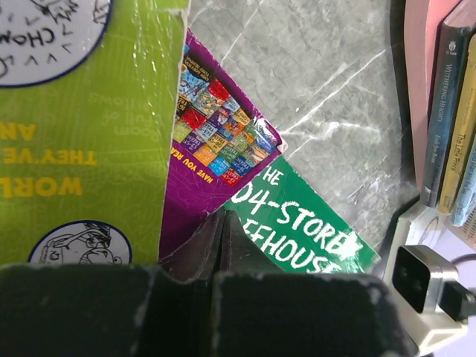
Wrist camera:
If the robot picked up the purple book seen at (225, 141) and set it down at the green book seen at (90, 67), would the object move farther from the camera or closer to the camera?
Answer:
Closer.
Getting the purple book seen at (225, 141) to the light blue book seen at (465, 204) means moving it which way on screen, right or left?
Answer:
Right.
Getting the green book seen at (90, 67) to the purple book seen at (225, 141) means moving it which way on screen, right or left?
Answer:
Right.
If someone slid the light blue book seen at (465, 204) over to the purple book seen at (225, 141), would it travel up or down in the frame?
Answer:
Up.
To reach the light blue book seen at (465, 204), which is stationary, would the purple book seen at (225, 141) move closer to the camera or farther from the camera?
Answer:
Farther.
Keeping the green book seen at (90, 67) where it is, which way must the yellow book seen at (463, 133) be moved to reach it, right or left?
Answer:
Left.
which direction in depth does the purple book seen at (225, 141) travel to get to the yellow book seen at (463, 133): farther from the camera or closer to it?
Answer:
Farther.
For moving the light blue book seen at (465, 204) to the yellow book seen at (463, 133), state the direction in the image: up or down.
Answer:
Up.
